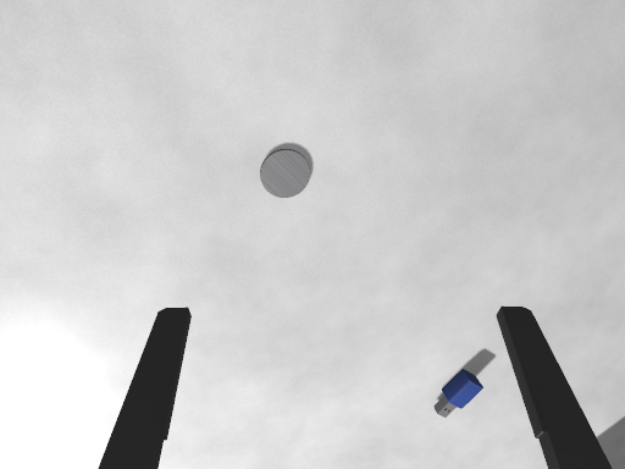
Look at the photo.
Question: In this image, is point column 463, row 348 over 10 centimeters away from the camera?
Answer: yep

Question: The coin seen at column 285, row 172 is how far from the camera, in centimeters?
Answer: roughly 20 centimeters

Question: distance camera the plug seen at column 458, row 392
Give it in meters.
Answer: roughly 0.28 meters

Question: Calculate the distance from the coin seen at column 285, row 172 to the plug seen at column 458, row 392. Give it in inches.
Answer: roughly 7 inches

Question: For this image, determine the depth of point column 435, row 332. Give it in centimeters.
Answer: roughly 27 centimeters

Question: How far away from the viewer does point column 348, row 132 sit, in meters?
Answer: roughly 0.20 meters

